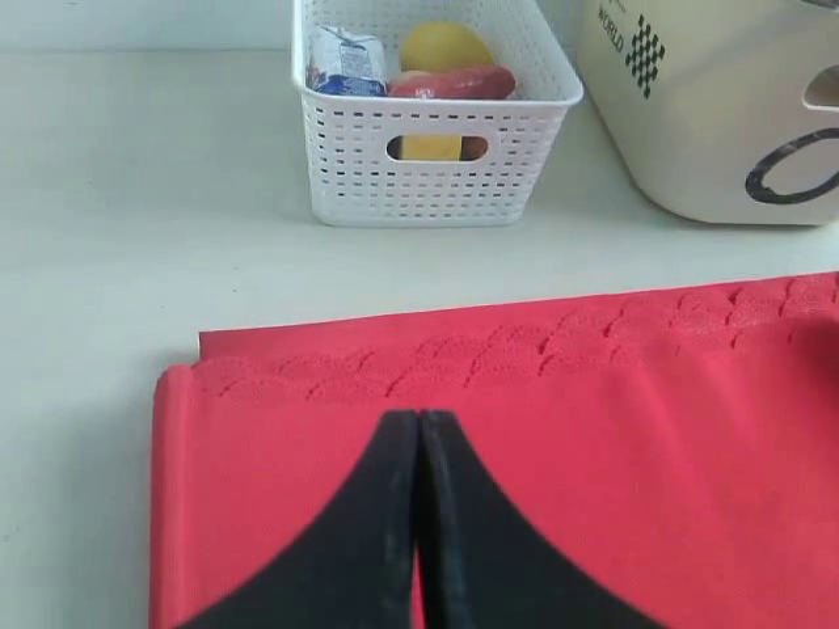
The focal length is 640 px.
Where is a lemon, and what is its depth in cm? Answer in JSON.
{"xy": [438, 46], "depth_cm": 42.2}
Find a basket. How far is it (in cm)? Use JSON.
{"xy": [362, 189], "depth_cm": 35.0}
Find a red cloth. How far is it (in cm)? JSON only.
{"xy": [657, 426], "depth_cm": 30.0}
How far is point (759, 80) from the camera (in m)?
0.332
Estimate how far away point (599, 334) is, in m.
0.332
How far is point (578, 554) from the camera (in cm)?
25.5
